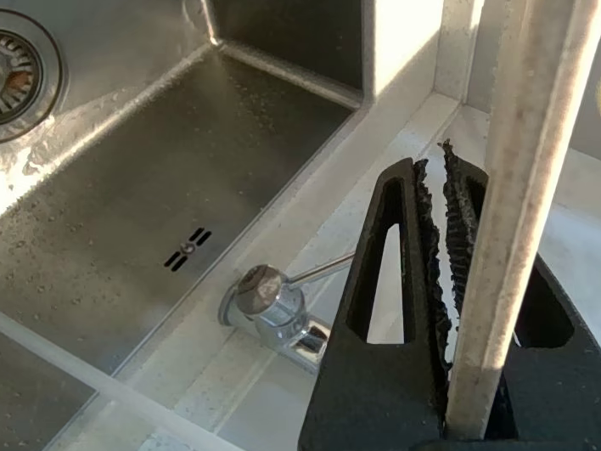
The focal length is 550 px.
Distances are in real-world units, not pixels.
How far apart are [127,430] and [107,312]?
97 millimetres

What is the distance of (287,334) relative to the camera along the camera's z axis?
48.0 centimetres

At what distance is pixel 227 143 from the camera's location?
1.925 feet

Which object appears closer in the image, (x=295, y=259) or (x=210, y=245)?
(x=210, y=245)

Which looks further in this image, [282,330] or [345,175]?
[345,175]

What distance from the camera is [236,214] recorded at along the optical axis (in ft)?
1.766

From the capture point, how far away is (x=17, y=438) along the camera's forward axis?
0.441 m

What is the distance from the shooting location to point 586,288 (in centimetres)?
57.1

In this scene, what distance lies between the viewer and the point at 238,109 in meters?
0.613

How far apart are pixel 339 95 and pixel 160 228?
239mm

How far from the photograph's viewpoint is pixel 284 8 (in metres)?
0.569

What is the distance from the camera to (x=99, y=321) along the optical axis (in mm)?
487

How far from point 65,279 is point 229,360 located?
0.529ft

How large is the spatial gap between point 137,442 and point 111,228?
18.7 cm

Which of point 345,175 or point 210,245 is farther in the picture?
point 345,175

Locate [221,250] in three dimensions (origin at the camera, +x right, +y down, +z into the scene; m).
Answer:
(-0.070, 0.022, 0.518)

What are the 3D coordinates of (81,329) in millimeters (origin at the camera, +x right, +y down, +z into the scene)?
(-177, 85, 484)

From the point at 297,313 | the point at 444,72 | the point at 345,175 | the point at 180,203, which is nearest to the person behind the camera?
the point at 297,313

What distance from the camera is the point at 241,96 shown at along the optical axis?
623 mm

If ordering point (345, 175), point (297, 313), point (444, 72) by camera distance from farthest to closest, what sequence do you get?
point (444, 72) → point (345, 175) → point (297, 313)

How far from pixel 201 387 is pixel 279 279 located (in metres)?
0.152

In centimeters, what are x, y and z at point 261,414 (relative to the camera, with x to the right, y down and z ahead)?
(-3.4, 17.4, 52.2)

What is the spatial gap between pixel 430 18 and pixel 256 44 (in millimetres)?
209
